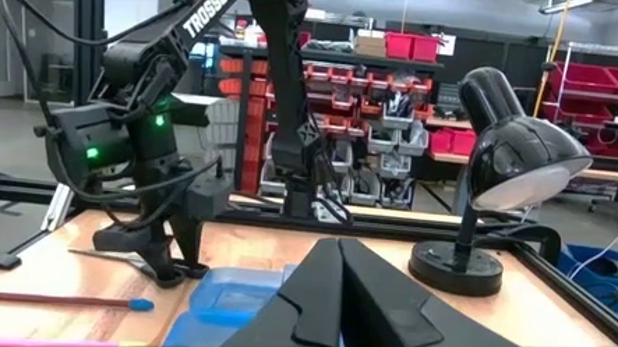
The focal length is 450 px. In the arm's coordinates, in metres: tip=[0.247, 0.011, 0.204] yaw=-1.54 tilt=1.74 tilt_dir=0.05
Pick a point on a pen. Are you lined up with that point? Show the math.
Pen: at (140, 305)
Going straight down, the gripper lands: below the image
Error right in the image ≈ -0.152 m
Error up in the image ≈ 0.332 m
Image right, in the arm's axes = (cos(yaw), sin(yaw)) = (cos(-1.54), sin(-1.54)) = (0.031, -1.000)
Image up, in the arm's axes = (-sin(yaw), cos(yaw)) = (1.000, 0.031)
Move = error right × image right + error up × image up = -0.152 × (0.031, -1.000) + 0.332 × (1.000, 0.031) = (0.327, 0.162) m
Target = tip + move = (0.247, 0.011) + (0.327, 0.162) = (0.574, 0.173) m
Length of the move = √(0.327² + 0.162²) = 0.365 m
Lined up (within 0.02 m)? 0.365 ≥ 0.02, so no
